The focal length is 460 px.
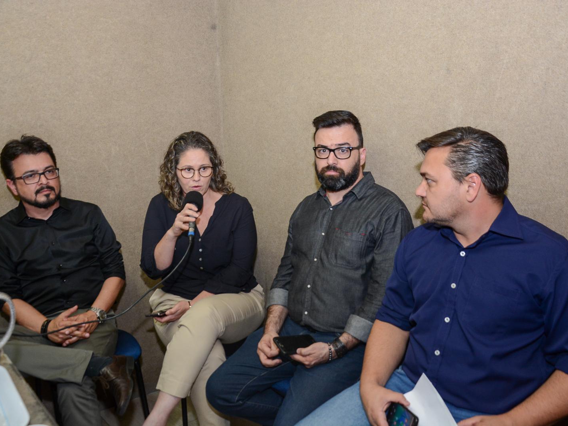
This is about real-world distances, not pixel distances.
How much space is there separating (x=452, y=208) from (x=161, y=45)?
2335mm

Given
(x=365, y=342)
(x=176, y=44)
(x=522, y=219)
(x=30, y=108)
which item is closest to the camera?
(x=522, y=219)

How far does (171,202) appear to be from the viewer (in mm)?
2669

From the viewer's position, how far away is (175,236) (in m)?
2.41

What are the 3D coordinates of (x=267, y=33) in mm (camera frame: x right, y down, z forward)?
(-105, -1126, 2877)

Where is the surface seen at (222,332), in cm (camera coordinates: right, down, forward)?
(-31, 60, 232)

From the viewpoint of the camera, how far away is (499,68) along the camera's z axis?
5.80 feet

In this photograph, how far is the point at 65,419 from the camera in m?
2.09

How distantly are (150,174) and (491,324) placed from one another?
2.37m

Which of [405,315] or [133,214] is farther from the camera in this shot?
[133,214]

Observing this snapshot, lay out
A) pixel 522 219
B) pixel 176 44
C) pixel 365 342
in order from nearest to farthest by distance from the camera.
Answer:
pixel 522 219 < pixel 365 342 < pixel 176 44

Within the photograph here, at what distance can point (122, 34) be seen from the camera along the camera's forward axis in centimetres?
291

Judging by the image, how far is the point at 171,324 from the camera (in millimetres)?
2494

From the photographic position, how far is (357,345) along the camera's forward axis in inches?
77.9

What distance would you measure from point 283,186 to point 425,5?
4.36 feet

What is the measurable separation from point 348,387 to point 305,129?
4.81 ft

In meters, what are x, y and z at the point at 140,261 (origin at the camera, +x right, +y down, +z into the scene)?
(-0.95, 0.32, 3.05)

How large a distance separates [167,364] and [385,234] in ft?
3.85

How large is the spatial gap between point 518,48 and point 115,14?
2335 mm

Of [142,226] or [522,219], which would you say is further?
[142,226]

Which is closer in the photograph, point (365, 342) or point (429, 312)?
point (429, 312)

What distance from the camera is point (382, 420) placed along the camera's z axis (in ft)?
4.80

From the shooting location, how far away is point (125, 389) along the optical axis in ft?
6.97
